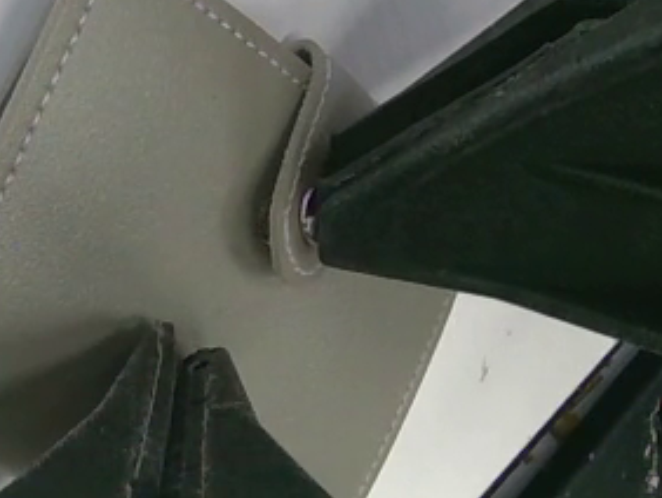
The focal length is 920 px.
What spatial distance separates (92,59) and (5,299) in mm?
35

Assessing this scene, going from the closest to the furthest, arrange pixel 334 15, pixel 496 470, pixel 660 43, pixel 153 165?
pixel 660 43
pixel 153 165
pixel 334 15
pixel 496 470

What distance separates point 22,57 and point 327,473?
0.096 meters

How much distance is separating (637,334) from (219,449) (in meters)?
0.068

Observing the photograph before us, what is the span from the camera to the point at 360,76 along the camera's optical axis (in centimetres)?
18.0

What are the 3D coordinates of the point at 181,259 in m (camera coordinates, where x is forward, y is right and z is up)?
(0.142, -0.023, -0.002)

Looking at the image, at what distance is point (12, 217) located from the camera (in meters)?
0.122

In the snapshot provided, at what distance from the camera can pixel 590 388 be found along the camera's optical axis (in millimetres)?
302

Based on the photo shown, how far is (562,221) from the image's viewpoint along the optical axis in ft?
0.435

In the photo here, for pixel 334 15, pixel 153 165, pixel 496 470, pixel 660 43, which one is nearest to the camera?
pixel 660 43

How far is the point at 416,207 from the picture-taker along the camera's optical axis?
0.445 feet

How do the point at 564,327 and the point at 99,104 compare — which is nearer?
the point at 99,104

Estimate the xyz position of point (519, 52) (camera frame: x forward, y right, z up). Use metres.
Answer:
(0.139, 0.027, 0.029)

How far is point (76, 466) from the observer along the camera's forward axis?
3.61 inches

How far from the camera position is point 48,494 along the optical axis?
0.274 feet

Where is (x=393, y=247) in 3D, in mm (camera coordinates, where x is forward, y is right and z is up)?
(141, 9, 0)

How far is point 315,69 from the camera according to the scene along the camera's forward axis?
0.152 meters

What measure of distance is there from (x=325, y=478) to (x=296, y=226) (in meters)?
0.055

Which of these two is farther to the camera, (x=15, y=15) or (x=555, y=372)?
(x=555, y=372)

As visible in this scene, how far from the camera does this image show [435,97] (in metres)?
0.144

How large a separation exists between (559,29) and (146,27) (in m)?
0.059

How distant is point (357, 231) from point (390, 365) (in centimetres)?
4.9
